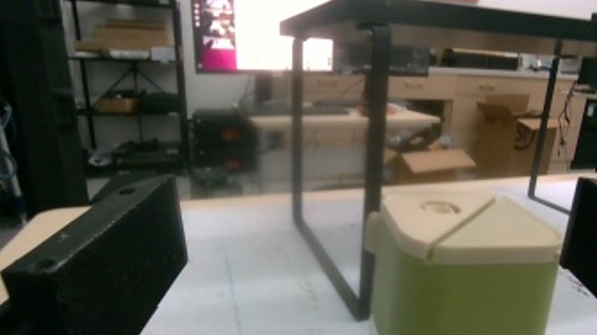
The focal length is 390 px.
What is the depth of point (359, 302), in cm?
27.9
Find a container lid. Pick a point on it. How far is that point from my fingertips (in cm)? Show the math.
Where the fingertips would meet: pixel (366, 201), depth ~ 11.4 cm
Container lid: pixel (466, 227), depth ~ 13.8 cm
Forward = object depth - fingertip depth = 13.8 - 11.4 = 2.4 cm
Right of the fingertips ~ 3.7 cm
Down from the fingertips ~ 1.1 cm
Distance = sqrt(forward**2 + right**2 + down**2) = sqrt(2.4**2 + 3.7**2 + 1.1**2) = 4.5 cm
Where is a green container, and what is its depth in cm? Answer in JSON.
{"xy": [467, 250], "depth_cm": 12.4}
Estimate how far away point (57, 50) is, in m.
1.955
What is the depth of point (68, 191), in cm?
204.1
